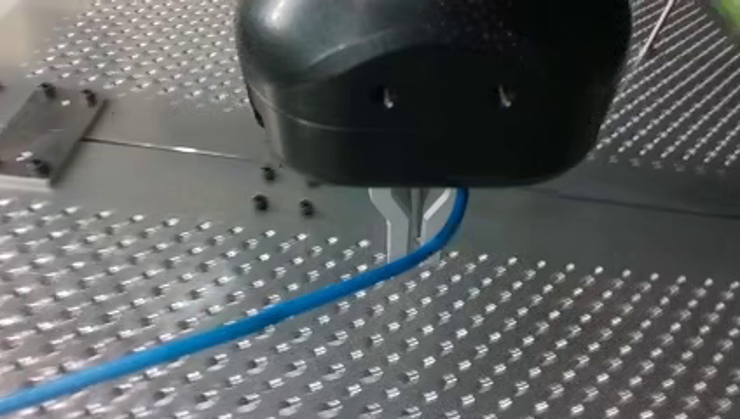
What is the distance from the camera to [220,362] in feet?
0.888

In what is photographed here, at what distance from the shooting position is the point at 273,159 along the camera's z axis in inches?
15.10

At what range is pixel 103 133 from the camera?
37.5 centimetres

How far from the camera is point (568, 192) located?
0.408 metres

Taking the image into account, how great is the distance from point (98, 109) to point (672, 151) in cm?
47.2

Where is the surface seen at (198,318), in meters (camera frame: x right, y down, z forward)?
(-0.096, 0.050, 0.287)

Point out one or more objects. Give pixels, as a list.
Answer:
- blue cable (264,318)

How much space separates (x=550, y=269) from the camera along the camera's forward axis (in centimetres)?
35.0

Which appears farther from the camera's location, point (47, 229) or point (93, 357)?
point (47, 229)

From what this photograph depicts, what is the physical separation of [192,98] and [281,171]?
4.23 inches

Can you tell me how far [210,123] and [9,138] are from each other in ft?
0.424

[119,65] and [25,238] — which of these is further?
[119,65]

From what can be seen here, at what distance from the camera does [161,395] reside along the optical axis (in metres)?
0.255

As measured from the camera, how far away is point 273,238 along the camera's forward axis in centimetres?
33.3

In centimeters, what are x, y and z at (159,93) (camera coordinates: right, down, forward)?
(-16.9, -10.4, 41.7)

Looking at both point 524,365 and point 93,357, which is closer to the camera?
point 93,357

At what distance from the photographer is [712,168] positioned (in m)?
0.460

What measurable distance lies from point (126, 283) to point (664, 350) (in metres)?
0.315
